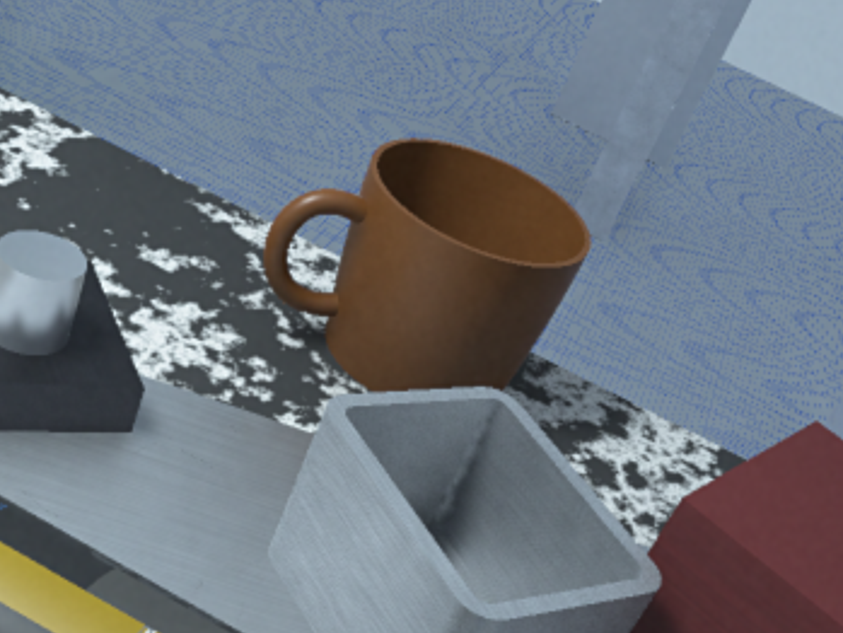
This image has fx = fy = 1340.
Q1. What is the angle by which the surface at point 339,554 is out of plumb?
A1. 0°

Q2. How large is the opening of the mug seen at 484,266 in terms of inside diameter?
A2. 9cm

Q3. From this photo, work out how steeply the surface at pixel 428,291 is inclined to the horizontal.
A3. 87°

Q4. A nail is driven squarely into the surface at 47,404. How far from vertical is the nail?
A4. 90°

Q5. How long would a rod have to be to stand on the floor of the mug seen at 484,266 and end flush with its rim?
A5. 7cm

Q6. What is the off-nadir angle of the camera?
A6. 61°

